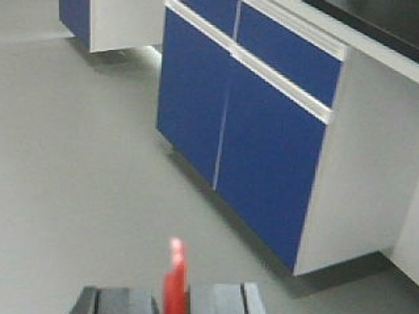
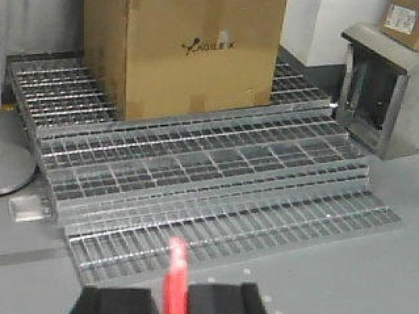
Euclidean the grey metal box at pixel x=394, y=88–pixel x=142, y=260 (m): 1.02
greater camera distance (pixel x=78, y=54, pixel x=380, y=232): pixel x=78, y=54
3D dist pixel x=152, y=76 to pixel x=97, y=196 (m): 0.37
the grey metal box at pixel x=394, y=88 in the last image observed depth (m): 2.12
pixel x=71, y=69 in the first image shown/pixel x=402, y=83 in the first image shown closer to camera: pixel x=402, y=83 in the first image shown
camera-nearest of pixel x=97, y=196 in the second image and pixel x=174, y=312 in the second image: pixel x=174, y=312 in the second image
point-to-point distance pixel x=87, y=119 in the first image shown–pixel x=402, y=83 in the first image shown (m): 1.20
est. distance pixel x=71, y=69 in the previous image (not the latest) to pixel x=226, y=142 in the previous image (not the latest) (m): 1.10
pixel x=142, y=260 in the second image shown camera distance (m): 1.65
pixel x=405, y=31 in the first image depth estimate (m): 1.15
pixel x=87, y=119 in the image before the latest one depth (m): 2.25
